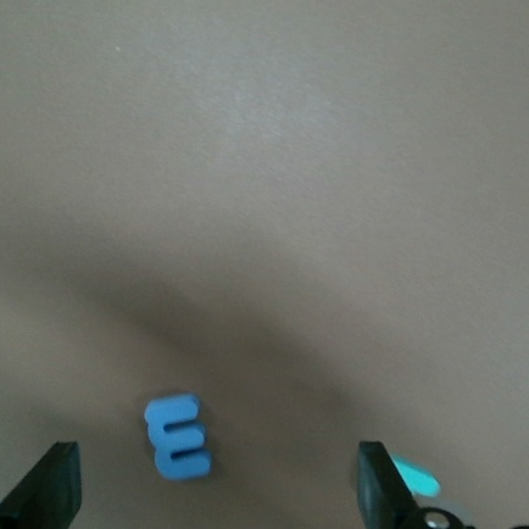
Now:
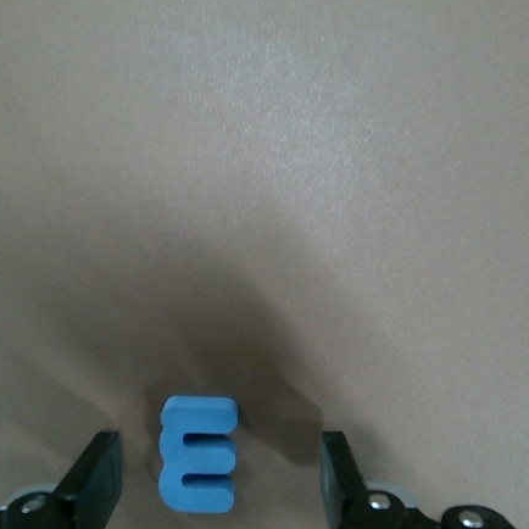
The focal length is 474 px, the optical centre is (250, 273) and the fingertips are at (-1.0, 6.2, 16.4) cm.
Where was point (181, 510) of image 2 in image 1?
[173, 477]
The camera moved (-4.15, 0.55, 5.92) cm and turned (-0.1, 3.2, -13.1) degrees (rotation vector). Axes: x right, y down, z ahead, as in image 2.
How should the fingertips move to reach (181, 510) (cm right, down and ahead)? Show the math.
In image 1: (173, 477)
Lens distortion: small
Without the rotation = (173, 477) rotated by (0.1, -3.2, 13.1) degrees = (101, 453)
Parallax in x = 101 - 181 = -80 px
Pixels from centre = 101 - 250 = -149 px
Depth = (focal length · move right - pixels from centre · move ahead) / parallax = (474 · (-4.15) - (-149) · 5.92) / (-80) = (-1967.1 - (-882.08)) / (-80) = -1085.02 / (-80) = 13.6 cm
Right of the camera = (x - centre x) · depth / focal length = (181 - 250) · 13.6 / 474 = -2.0 cm
Down from the camera = (y - centre y) · depth / focal length = (510 - 273) · 13.6 / 474 = 6.8 cm
From the fingertips = (right, down, depth) - fingertips = (-2.0, 6.8, 13.6) - (-1.0, 6.2, 16.4) = (-1.0, 0.6, -2.8) cm
If I closed now, would that point be between the fingertips? maybe
